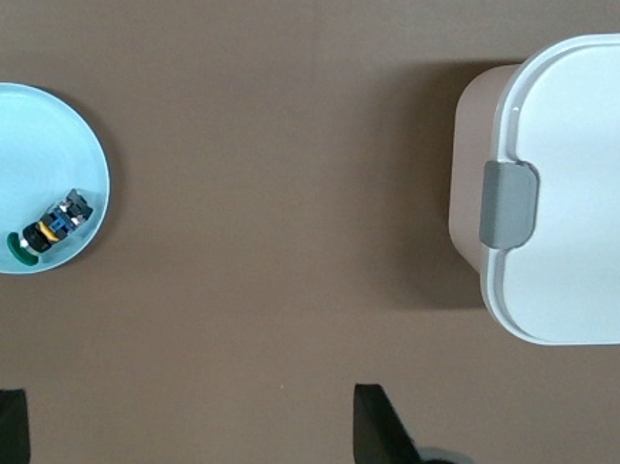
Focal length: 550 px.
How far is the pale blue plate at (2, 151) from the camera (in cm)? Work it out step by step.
Physical span ≈ 18.1 cm
Edge pixels: (9, 84), (9, 272)
Span in pixels = 272 - 84 = 188 px
Distance from the camera = focal length * physical span / span in pixels = 550 * 18.1 / 188 = 53.0 cm
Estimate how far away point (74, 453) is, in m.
0.61
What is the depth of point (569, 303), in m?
0.41
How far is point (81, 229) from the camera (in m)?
0.54
